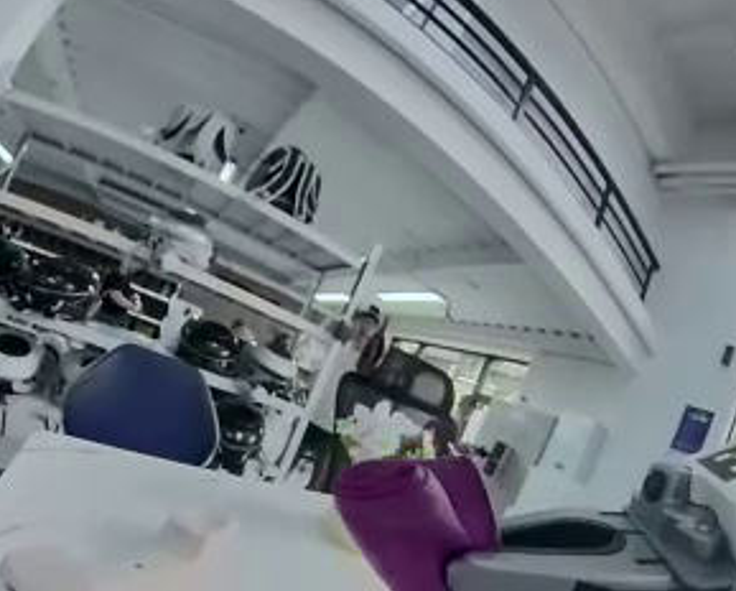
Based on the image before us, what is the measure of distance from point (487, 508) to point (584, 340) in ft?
14.905

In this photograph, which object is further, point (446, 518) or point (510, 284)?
point (510, 284)

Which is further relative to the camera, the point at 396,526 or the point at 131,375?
the point at 131,375

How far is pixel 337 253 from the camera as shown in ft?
6.722

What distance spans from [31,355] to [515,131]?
9.413 feet

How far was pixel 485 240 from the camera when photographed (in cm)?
338.0

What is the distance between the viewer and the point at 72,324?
4.732 feet

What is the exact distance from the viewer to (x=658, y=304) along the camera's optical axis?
373.7cm

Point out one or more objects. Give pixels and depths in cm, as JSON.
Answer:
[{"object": "cloth", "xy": [418, 543], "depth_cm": 15.4}, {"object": "handset", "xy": [75, 589], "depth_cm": 12.9}]

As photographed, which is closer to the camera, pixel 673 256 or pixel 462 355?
pixel 673 256

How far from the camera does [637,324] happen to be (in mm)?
3349

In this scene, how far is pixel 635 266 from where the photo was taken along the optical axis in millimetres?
3757

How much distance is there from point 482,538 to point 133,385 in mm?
1052

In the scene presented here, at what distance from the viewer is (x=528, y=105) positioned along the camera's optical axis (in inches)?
113.49

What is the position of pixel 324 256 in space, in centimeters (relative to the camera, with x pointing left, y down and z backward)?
(23.3, -21.9, -217.8)

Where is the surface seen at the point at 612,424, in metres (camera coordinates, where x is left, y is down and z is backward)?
(-2.516, 1.140, -3.455)

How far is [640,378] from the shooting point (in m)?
3.498

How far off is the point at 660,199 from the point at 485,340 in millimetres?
2722
